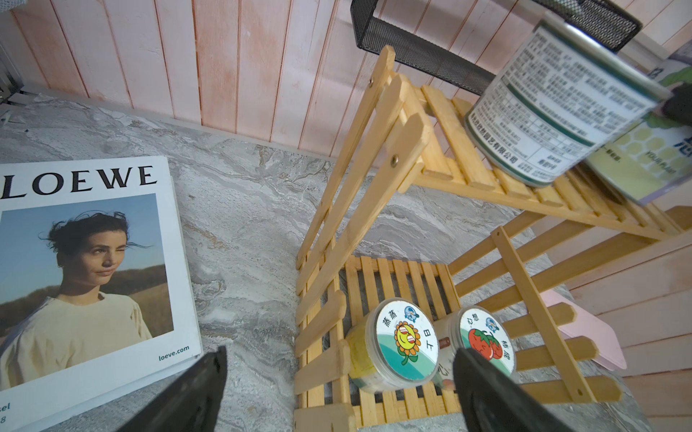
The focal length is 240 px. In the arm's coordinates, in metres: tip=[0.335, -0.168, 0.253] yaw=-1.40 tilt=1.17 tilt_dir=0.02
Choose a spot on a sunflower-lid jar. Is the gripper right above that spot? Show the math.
Sunflower-lid jar: pixel (406, 338)
Spot straight below the gripper: (268, 403)
Error right in the image ~ 0.122 m
Error up in the image ~ 0.048 m
Image right, in the arm's axes = (cos(yaw), sin(yaw)) = (cos(-1.40), sin(-1.40)) = (0.170, -0.985)
Image up, in the arm's axes = (-sin(yaw), cos(yaw)) = (0.985, 0.170)
Move = error right * image right + error up * image up = 0.122 * (0.170, -0.985) + 0.048 * (0.985, 0.170) = (0.068, -0.112) m
New position = tip + move = (0.335, -0.168) + (0.068, -0.112) = (0.403, -0.280) m
Distance to move = sqrt(0.068**2 + (-0.112)**2) = 0.131 m
Lined up (within 0.02 m)? 0.131 >= 0.02, so no
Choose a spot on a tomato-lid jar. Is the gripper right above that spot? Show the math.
Tomato-lid jar: pixel (486, 336)
Spot straight below the gripper: (268, 403)
Error right in the image ~ 0.231 m
Error up in the image ~ 0.058 m
Image right, in the arm's axes = (cos(yaw), sin(yaw)) = (cos(-1.40), sin(-1.40)) = (0.170, -0.985)
Image up, in the arm's axes = (-sin(yaw), cos(yaw)) = (0.985, 0.170)
Move = error right * image right + error up * image up = 0.231 * (0.170, -0.985) + 0.058 * (0.985, 0.170) = (0.096, -0.218) m
New position = tip + move = (0.335, -0.168) + (0.096, -0.218) = (0.431, -0.386) m
Distance to move = sqrt(0.096**2 + (-0.218)**2) = 0.238 m
Lined up (within 0.02 m)? 0.238 >= 0.02, so no
